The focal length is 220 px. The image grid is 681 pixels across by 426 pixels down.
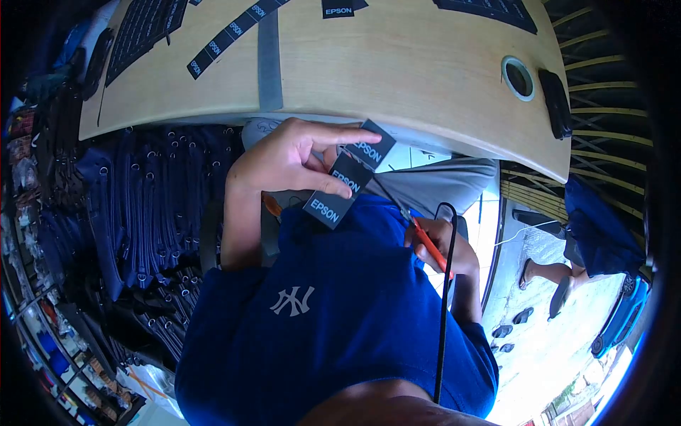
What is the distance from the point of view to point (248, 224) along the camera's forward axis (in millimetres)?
270

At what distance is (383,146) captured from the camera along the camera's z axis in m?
0.211

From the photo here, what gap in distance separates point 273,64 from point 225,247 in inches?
9.82

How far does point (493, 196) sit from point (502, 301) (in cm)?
80.1

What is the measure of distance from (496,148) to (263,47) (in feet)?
1.040

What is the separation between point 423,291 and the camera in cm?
23.9

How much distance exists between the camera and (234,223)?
0.252 meters

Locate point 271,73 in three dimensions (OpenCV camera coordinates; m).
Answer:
(-0.067, -0.167, 0.213)

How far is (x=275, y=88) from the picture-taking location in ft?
0.716

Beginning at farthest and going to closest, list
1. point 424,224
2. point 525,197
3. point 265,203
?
point 525,197, point 265,203, point 424,224

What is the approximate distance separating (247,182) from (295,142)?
6.3 centimetres

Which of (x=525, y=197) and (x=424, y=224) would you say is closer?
(x=424, y=224)

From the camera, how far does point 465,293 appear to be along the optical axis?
0.938 ft

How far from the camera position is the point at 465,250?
257 mm

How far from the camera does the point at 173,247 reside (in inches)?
20.87

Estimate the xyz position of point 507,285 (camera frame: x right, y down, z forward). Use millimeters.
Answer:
(1202, 473, 1024)

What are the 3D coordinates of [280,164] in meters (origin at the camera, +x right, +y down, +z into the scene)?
(-0.045, -0.048, 0.199)

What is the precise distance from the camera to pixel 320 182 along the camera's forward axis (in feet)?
0.701

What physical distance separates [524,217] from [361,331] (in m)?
1.367

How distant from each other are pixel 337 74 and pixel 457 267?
11.14 inches

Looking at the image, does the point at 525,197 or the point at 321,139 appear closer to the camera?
the point at 321,139

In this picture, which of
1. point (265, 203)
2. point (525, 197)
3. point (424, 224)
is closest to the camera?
point (424, 224)
